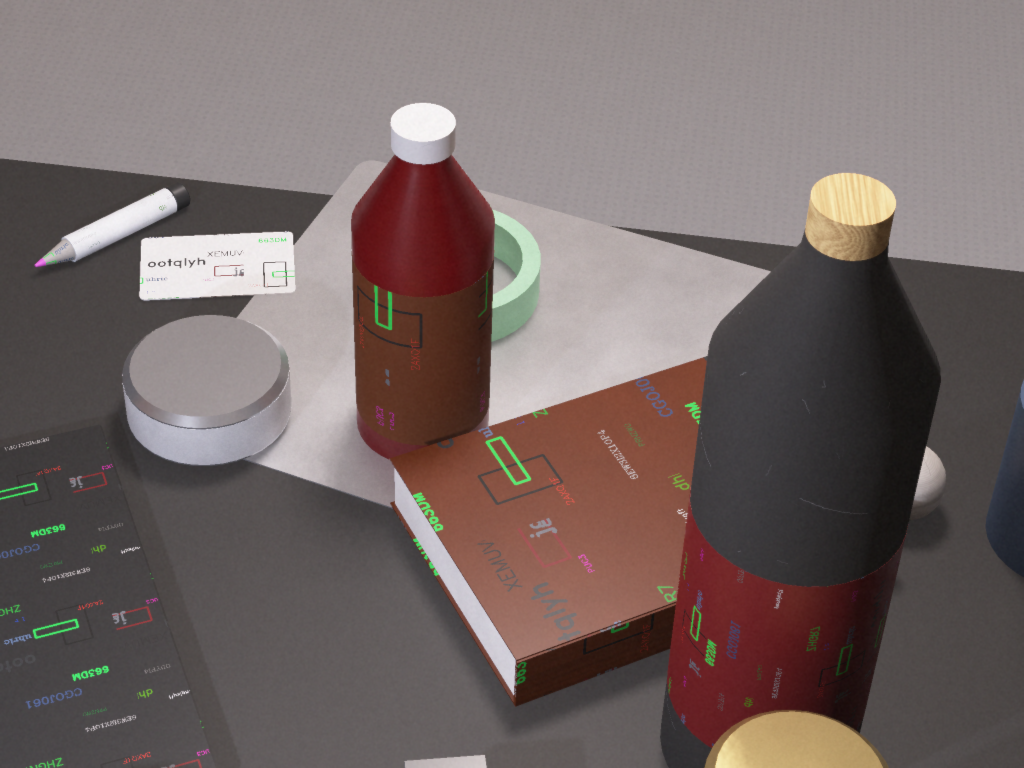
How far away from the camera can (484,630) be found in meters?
0.977

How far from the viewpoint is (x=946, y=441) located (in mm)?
1098

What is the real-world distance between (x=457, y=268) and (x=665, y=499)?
5.96 inches

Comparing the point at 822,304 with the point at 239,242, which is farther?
the point at 239,242

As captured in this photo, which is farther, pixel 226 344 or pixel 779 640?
pixel 226 344

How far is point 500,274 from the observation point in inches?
46.68

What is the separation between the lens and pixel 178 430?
3.433ft

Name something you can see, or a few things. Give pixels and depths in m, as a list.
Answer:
- can [207, 390]: 1.058 m
- marker [118, 225]: 1.189 m

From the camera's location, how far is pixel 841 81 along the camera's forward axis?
2652mm

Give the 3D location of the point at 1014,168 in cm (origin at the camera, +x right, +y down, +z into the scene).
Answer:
(60.6, -26.0, 252.8)

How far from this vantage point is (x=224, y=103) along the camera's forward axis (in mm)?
2578

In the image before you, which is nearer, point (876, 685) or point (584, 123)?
point (876, 685)

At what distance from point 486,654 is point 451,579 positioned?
42 millimetres

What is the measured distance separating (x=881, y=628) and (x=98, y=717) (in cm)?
34.8

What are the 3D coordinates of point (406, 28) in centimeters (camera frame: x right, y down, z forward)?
(-13.6, -46.0, 271.0)

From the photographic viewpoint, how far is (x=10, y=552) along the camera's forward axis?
1006 mm

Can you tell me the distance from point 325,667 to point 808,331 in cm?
33.1

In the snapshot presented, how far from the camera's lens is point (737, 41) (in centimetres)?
271.1
